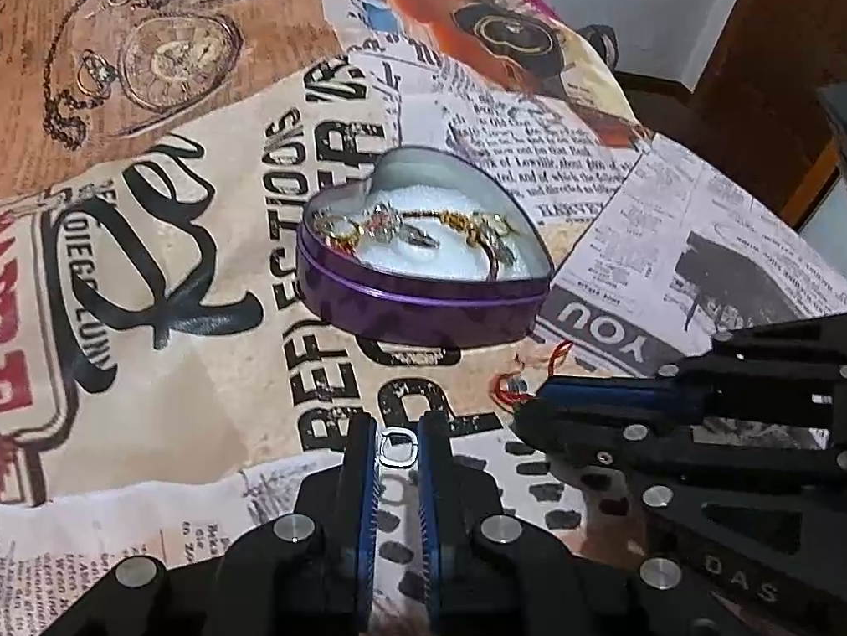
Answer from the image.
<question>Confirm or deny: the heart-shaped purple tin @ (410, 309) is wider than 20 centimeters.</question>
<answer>no</answer>
